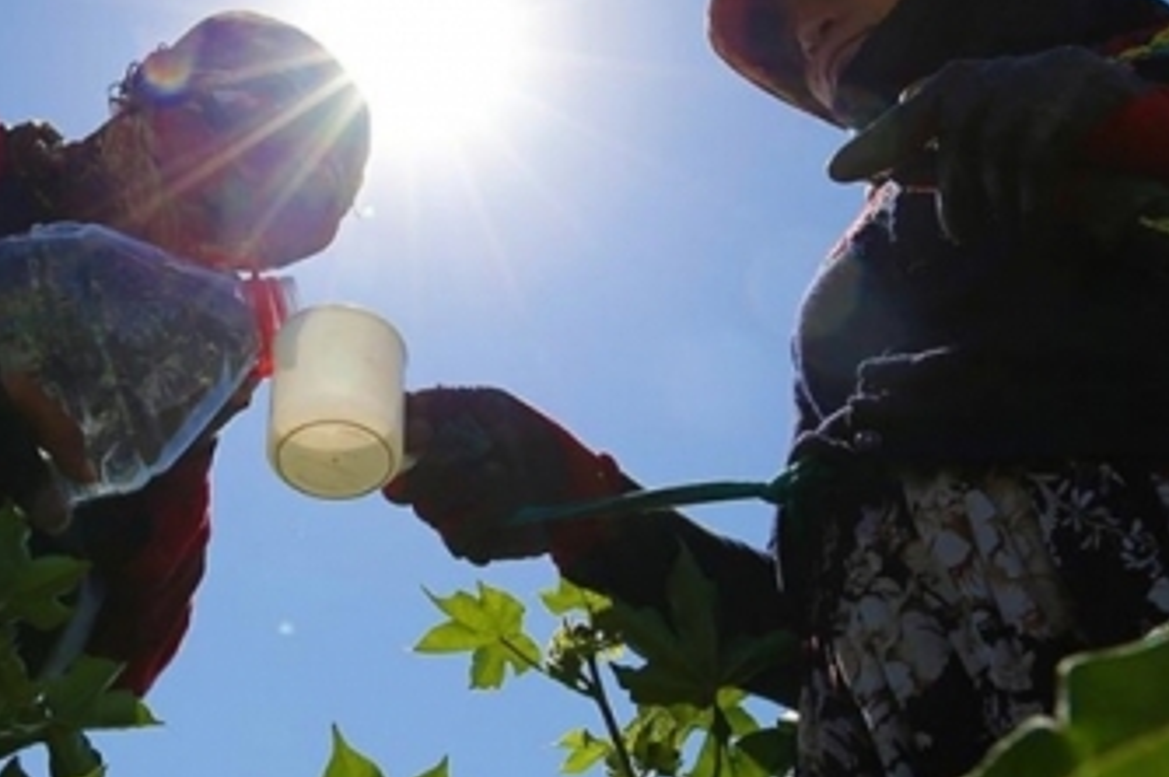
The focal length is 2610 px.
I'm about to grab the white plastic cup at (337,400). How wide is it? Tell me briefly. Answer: The white plastic cup at (337,400): about 8 cm.
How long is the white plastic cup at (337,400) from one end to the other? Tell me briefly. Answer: Somewhere around 11 cm.
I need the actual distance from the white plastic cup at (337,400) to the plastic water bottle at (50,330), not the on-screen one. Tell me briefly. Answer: Straight line: 21 cm.
